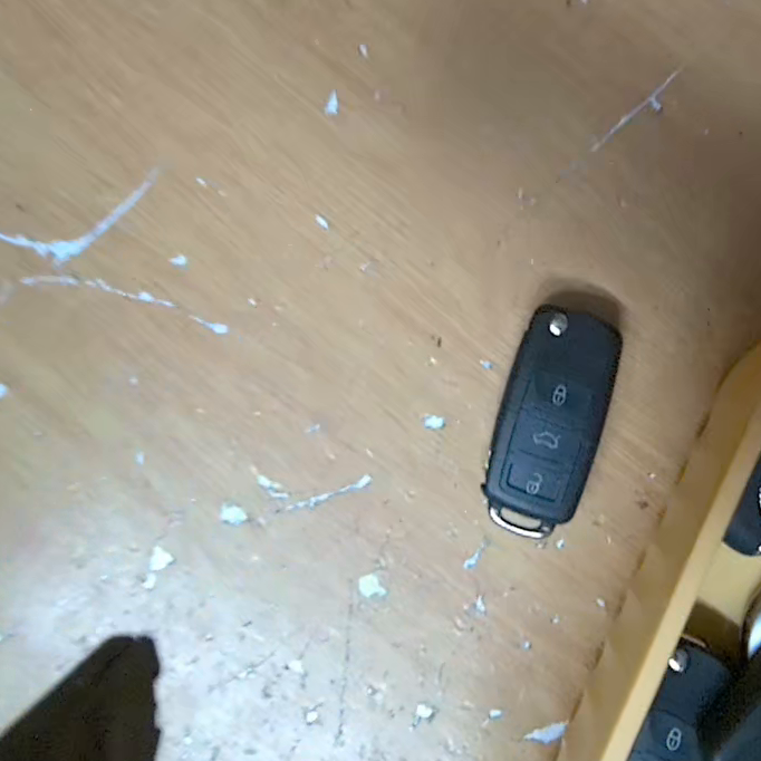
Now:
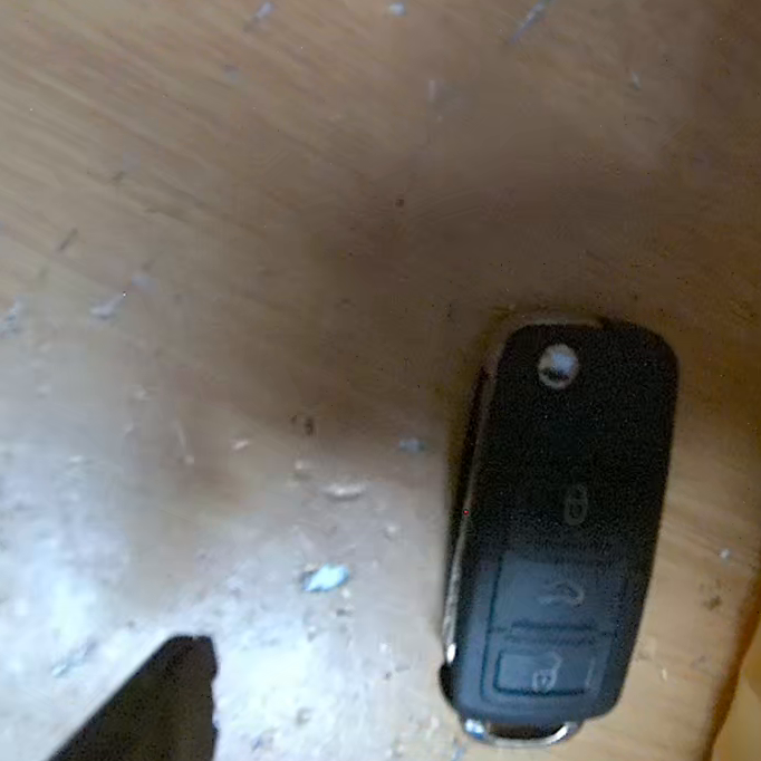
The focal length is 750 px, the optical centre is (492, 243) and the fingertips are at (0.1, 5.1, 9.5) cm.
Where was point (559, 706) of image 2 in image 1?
[539, 506]
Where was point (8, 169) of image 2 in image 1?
[337, 200]
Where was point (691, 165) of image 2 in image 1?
[651, 253]
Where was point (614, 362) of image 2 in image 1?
[587, 329]
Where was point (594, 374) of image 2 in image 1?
[576, 330]
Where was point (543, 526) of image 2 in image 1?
[541, 401]
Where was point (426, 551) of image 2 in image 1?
[486, 421]
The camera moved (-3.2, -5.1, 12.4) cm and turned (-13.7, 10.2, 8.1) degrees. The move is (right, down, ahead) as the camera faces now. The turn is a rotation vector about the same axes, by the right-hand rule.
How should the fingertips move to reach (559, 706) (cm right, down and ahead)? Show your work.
In image 1: (539, 506)
Lens distortion: small
With the camera's turn undone = (539, 506) rotated by (13.7, -10.2, -8.1) degrees = (428, 318)
Shift in y = 318 - 706 = -388 px
Pixels from centre = 318 - 243 = 75 px
Depth = (focal length * move down - pixels from centre * move ahead) / shift = (750 * (-5.1) - 75 * 12.4) / (-388) = (-3825 - 930) / (-388) = -4755 / (-388) = 12.3 cm
Right of the camera ≈ 1.1 cm
Down from the camera ≈ 7.1 cm
From the fingertips = (right, down, depth) - fingertips = (1.1, 7.1, 12.3) - (0.1, 5.1, 9.5) = (1.0, 2.0, 2.8) cm
Would the fingertips close on that exact spot? no
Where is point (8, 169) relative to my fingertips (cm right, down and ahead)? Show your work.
In image 1: (337, 200)
Lens distortion: small
With the camera's turn undone = (337, 200) rotated by (13.7, -10.2, -8.1) degrees = (162, 41)
Shift in x = 162 - 8 = 154 px
Pixels from centre = 162 - 492 = -330 px
Depth = (focal length * move right - pixels from centre * move ahead) / shift = (750 * (-3.2) - (-330) * 12.4) / 154 = (-2400 - (-4092)) / 154 = 1692 / 154 = 11.0 cm
Right of the camera = (x - centre x) * depth / focal length = (8 - 492) * 11.0 / 750 = -7.1 cm
Down from the camera = (y - centre y) * depth / focal length = (169 - 243) * 11.0 / 750 = -1.1 cm
From the fingertips = (right, down, depth) - fingertips = (-7.1, -1.1, 11.0) - (0.1, 5.1, 9.5) = (-7.2, -6.2, 1.5) cm
Would the fingertips close on that exact spot? no
